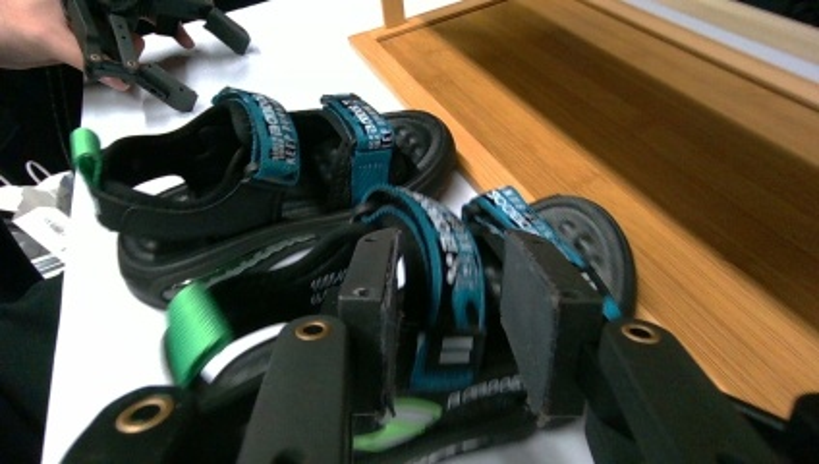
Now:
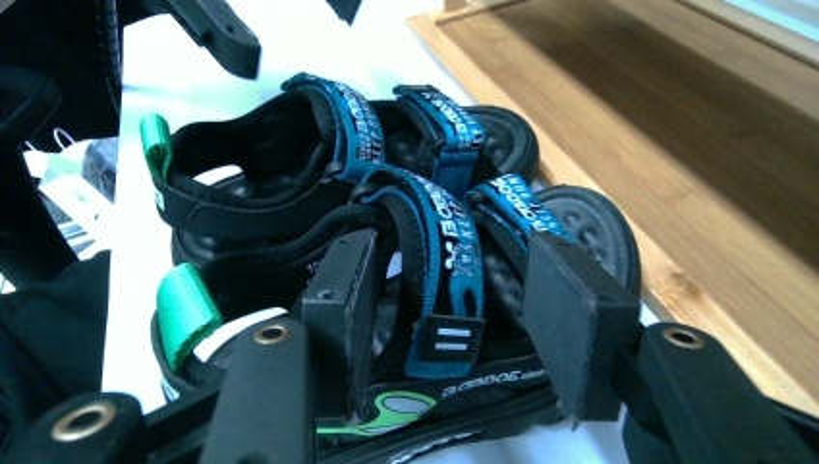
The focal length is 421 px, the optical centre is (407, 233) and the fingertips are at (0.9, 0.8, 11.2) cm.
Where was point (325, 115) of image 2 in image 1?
[242, 122]
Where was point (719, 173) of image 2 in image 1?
[622, 158]
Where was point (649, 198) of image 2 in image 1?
[559, 184]
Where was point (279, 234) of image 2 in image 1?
[213, 234]
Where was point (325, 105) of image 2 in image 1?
[243, 113]
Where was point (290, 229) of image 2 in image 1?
[224, 228]
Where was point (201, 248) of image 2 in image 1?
[143, 251]
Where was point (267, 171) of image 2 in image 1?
[207, 179]
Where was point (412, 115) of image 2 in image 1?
[332, 120]
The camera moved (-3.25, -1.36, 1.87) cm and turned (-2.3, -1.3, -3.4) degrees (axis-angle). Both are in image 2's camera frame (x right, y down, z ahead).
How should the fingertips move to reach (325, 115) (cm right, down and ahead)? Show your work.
In image 1: (242, 122)
Lens distortion: small
Without the rotation = (242, 122) rotated by (2.3, 1.3, 3.4) degrees = (258, 95)
Disparity in x = 258 - 325 = -67 px
Pixels from centre = 258 - 407 = -149 px
Depth = (focal length * move right - pixels from centre * move ahead) / disparity = (421 * (-3.25) - (-149) * 1.87) / (-67) = (-1368.25 - (-278.63)) / (-67) = -1089.62 / (-67) = 16.3 cm
Right of the camera = (x - centre x) * depth / focal length = (325 - 407) * 16.3 / 421 = -3.2 cm
Down from the camera = (y - centre y) * depth / focal length = (115 - 233) * 16.3 / 421 = -4.6 cm
Offset = (right, down, depth) - fingertips = (-3.2, -4.6, 16.3) - (0.9, 0.8, 11.2) = (-4.1, -5.4, 5.1) cm
Between the fingers? no
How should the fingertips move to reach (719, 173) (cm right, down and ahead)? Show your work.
In image 1: (622, 158)
Lens distortion: small
Without the rotation = (622, 158) rotated by (2.3, 1.3, 3.4) degrees = (641, 153)
Disparity in x = 641 - 719 = -78 px
Pixels from centre = 641 - 407 = 234 px
Depth = (focal length * move right - pixels from centre * move ahead) / disparity = (421 * (-3.25) - 234 * 1.87) / (-78) = (-1368.25 - 437.58) / (-78) = -1805.83 / (-78) = 23.2 cm
Right of the camera: about 17.4 cm
Down from the camera: about -3.4 cm
Offset = (right, down, depth) - fingertips = (17.4, -3.4, 23.2) - (0.9, 0.8, 11.2) = (16.5, -4.2, 12.0) cm
Between the fingers? no
